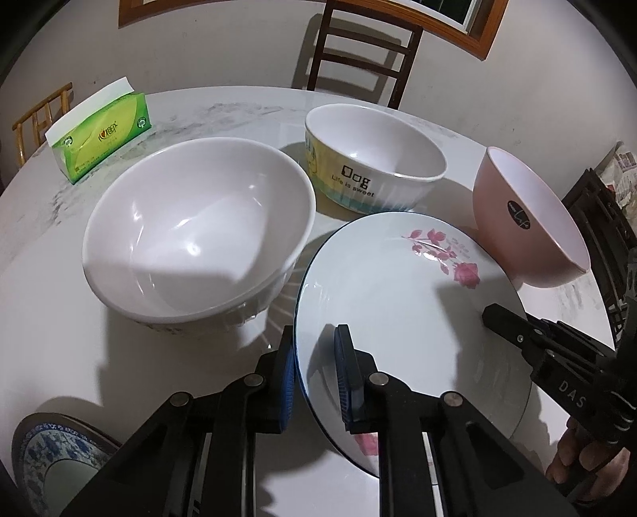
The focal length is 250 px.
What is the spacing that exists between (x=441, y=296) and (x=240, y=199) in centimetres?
15.3

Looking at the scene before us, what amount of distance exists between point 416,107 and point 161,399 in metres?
1.194

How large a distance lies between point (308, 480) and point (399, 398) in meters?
0.078

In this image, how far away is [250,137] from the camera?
0.237 m

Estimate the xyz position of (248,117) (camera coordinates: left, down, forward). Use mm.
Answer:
(89, -199, 265)

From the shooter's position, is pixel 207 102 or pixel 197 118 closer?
pixel 197 118

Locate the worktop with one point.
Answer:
[40,278]

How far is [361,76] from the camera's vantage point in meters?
0.739

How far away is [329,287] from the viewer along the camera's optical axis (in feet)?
0.432

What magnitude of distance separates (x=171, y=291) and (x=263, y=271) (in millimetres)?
61

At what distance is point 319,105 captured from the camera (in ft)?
1.059

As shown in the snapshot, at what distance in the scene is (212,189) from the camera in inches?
5.48

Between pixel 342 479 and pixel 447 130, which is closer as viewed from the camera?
pixel 342 479

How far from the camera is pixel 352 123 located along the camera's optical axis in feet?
0.633

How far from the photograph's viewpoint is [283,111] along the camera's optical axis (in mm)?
289

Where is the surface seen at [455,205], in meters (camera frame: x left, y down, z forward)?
(-0.155, -0.073, 0.236)

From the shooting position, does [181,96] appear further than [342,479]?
Yes

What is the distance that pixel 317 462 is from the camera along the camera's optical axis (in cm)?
9.8
